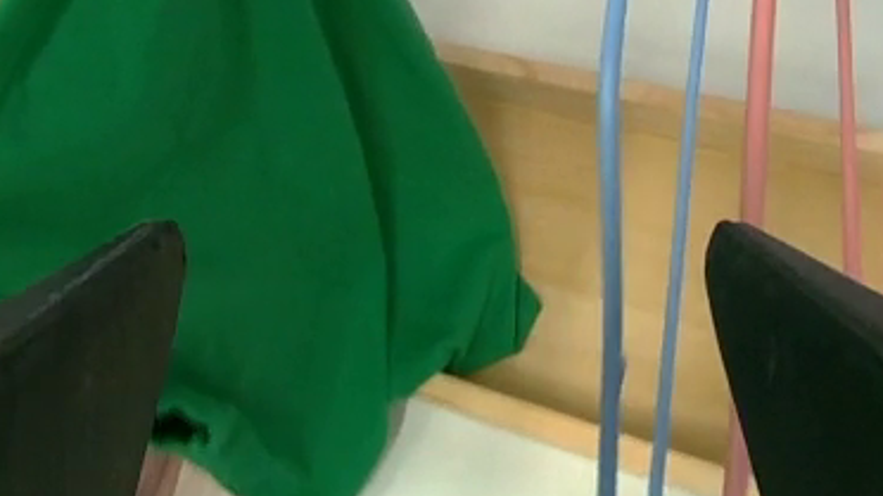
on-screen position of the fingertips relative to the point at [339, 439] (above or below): above
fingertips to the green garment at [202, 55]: 0.262 m
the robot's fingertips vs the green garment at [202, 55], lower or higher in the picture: lower
